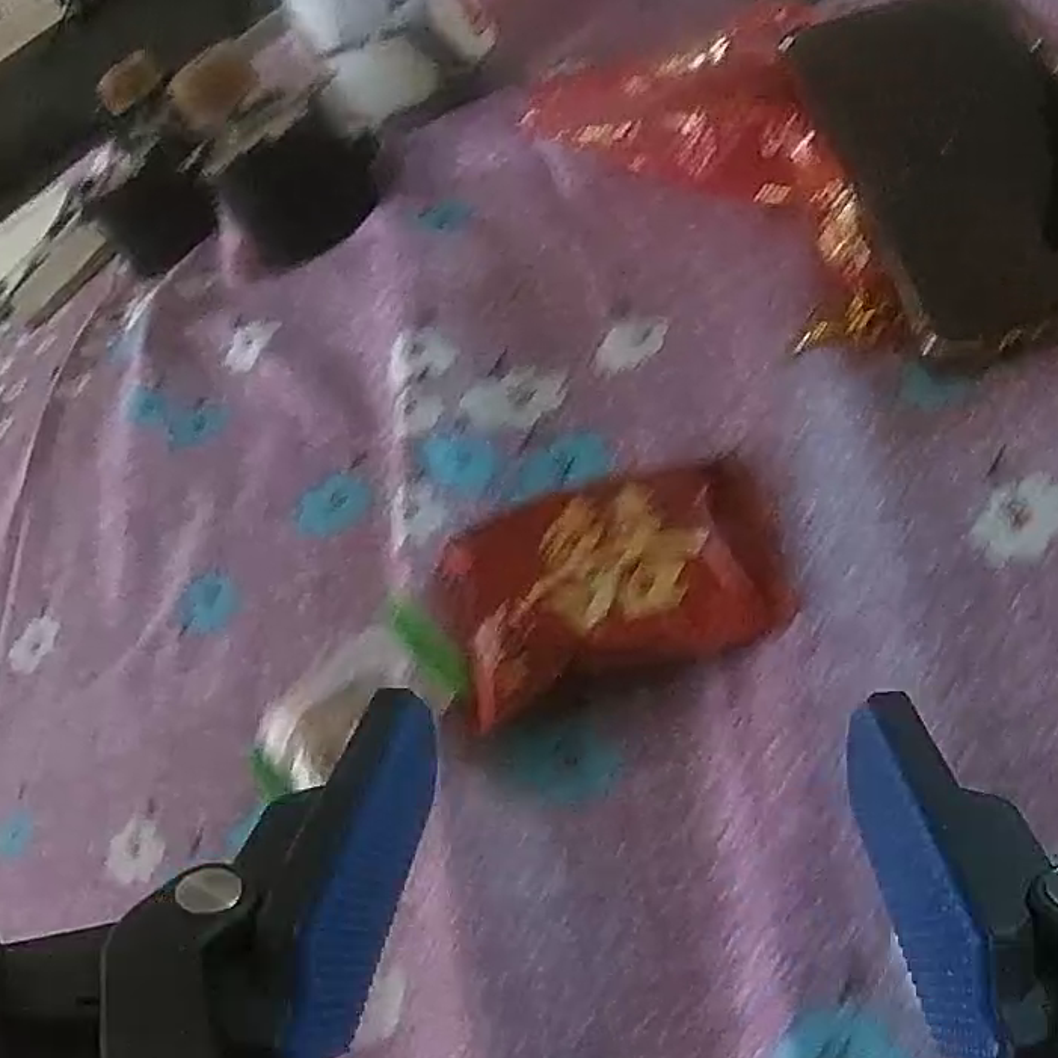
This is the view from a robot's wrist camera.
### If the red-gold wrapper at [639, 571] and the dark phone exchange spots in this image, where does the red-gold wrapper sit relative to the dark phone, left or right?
right

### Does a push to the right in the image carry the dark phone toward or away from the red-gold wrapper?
away from

